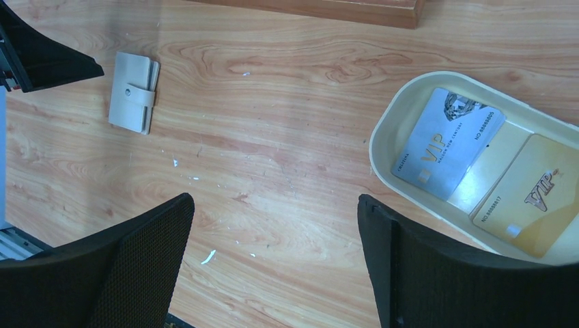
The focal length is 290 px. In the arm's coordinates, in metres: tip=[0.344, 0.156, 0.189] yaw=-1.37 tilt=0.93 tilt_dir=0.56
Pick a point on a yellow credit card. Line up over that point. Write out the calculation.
Yellow credit card: pixel (529, 208)
Where the gripper would land: (351, 179)
Error right in the image ≈ 0.145 m
Error up in the image ≈ -0.018 m
Image right, in the arm's axes = (cos(yaw), sin(yaw)) = (cos(-1.37), sin(-1.37)) = (0.199, -0.980)
Image up, in the arm's axes = (-sin(yaw), cos(yaw)) = (0.980, 0.199)
Move = error right × image right + error up × image up = 0.145 × (0.199, -0.980) + (-0.018) × (0.980, 0.199) = (0.011, -0.146) m
Goal = tip + move = (0.344, 0.156) + (0.011, -0.146) = (0.355, 0.010) m
Distance to move = √(0.011² + (-0.146)²) = 0.146 m
Already lined up (within 0.02 m)? 0.146 ≥ 0.02, so no
